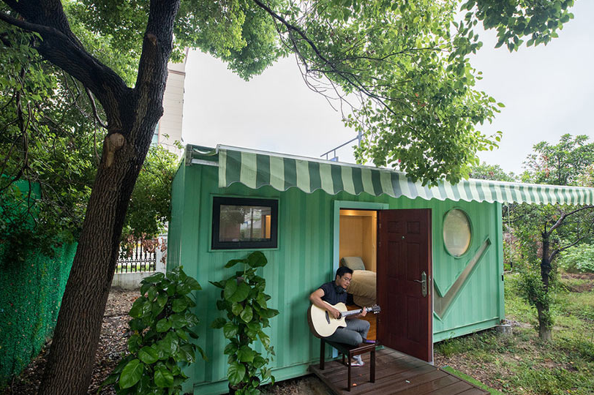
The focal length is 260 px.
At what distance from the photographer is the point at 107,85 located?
98.5 inches

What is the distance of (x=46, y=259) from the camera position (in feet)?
13.0

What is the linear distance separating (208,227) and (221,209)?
272 mm

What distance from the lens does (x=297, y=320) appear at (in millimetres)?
3657

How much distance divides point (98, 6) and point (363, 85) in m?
4.43

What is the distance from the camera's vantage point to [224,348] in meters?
3.22

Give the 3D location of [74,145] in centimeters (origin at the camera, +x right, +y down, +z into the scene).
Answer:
(-415, -96, 504)

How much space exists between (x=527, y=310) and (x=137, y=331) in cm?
883

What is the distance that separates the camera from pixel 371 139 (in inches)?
174

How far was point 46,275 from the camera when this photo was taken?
403cm

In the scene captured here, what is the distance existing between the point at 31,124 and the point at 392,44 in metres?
4.59

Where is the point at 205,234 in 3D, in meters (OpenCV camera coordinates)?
(-1.09, 0.45, 3.16)

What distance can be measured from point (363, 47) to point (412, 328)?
4325 millimetres

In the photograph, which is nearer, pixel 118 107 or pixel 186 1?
pixel 118 107

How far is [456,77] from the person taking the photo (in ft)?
10.7

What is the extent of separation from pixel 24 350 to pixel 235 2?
5.98 meters

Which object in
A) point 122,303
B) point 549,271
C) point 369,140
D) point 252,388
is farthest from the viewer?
point 122,303

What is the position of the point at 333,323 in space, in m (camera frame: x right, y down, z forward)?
(0.50, 1.72, 3.51)

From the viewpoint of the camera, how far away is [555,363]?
418 centimetres

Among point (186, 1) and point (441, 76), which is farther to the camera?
point (186, 1)

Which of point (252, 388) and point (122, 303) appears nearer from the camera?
point (252, 388)

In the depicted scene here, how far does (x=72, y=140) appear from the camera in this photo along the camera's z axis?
486 centimetres

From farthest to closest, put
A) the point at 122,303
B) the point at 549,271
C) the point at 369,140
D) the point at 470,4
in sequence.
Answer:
the point at 122,303 → the point at 549,271 → the point at 369,140 → the point at 470,4
